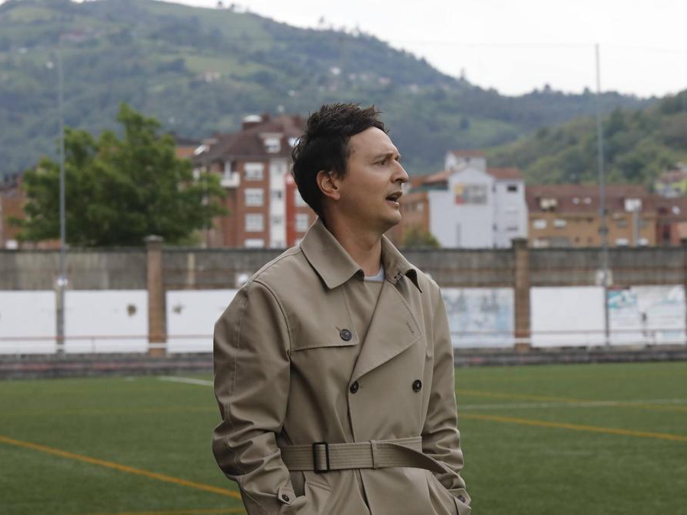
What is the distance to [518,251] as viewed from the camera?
2170 inches

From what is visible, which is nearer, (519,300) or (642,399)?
(642,399)

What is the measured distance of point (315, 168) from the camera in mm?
4637

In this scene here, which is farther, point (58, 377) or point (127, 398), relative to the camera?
point (58, 377)

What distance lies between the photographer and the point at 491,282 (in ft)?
180

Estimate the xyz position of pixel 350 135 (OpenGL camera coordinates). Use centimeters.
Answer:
(2, 38, -461)

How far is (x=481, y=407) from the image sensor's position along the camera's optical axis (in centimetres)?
2524

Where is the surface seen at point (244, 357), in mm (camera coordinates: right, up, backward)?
(-290, -293, -4386)

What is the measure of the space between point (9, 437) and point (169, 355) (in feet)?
95.8

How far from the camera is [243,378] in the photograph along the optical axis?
439 cm

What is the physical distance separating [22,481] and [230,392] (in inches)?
441

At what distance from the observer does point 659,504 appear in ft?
41.1

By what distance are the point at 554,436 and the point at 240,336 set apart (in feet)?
50.4

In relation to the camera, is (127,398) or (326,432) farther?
(127,398)

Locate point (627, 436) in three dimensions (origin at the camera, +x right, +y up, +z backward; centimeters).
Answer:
(364, -229, -1903)

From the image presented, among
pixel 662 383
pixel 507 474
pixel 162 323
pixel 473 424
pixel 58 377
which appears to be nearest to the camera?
pixel 507 474

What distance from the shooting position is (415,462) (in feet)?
14.9

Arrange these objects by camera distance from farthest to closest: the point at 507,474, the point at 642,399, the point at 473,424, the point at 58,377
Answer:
the point at 58,377, the point at 642,399, the point at 473,424, the point at 507,474

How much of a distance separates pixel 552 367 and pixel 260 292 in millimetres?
39910

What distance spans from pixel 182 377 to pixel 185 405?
13.1 metres

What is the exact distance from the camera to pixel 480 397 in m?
27.9

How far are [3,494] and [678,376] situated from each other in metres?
23.9

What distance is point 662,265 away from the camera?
55.7m
